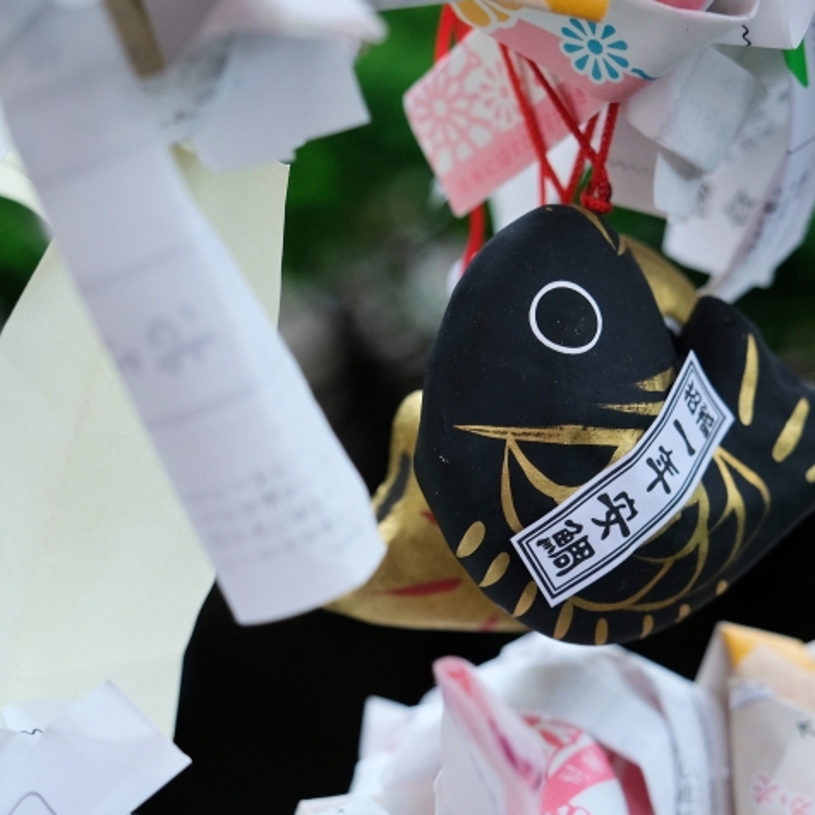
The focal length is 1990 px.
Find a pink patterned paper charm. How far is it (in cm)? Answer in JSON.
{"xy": [484, 802], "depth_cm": 33.5}
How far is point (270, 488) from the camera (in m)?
0.291
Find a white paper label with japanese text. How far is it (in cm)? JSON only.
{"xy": [628, 493], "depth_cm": 35.8}
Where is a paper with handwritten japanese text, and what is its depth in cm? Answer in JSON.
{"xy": [186, 332], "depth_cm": 28.8}
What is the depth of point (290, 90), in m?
0.313
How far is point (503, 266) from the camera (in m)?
0.358
